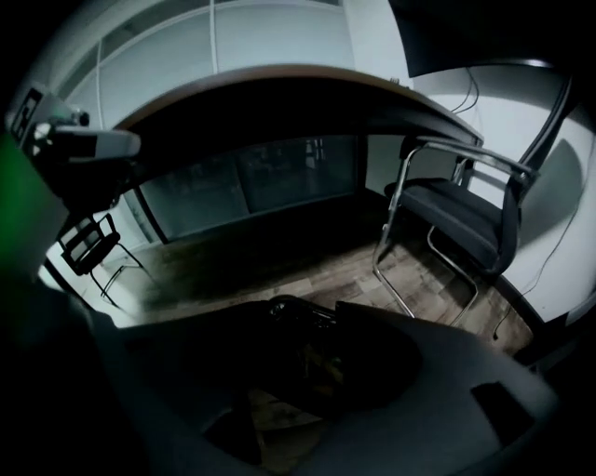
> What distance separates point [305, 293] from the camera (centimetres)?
Around 63.9 centimetres.
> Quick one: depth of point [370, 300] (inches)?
Around 22.2 inches.
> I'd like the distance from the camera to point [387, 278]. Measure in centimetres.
Around 63.1 centimetres.
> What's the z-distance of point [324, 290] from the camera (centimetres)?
Around 64.1 centimetres.
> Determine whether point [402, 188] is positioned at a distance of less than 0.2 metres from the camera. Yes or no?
No.
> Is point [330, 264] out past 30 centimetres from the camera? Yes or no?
Yes.
